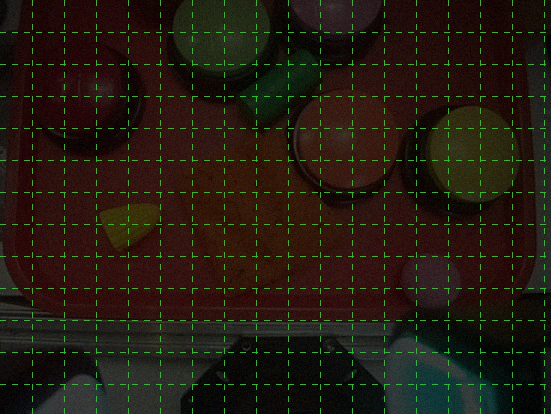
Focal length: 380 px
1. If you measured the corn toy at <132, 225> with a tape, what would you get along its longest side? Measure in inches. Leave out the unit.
1.7
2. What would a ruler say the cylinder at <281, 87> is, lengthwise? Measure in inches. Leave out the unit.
2.6
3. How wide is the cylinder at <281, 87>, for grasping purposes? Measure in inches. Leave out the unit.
1.1
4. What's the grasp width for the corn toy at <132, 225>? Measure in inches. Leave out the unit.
1.0
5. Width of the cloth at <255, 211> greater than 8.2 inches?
no
